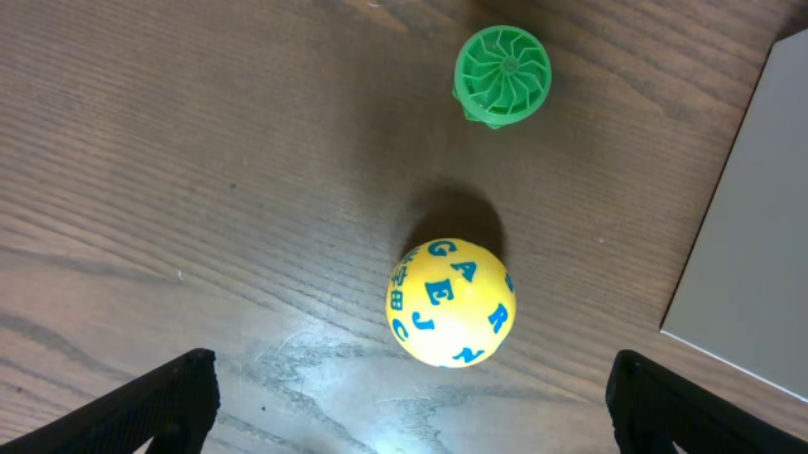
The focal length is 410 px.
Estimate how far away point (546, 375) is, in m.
0.251
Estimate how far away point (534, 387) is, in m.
0.251
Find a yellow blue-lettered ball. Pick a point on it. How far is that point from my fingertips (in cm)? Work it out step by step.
Where the fingertips would meet: at (402, 372), depth ≈ 9.5 cm
Yellow blue-lettered ball: at (450, 289), depth ≈ 18.4 cm
Ahead = object depth - fingertip depth = 18.4 - 9.5 = 8.9 cm
Right of the fingertips ≈ 2.0 cm
Down from the fingertips ≈ -0.6 cm
Total distance = √(ahead² + right² + down²) = √(8.9² + 2.0² + (-0.6)²) = 9.1 cm
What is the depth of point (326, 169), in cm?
24.2
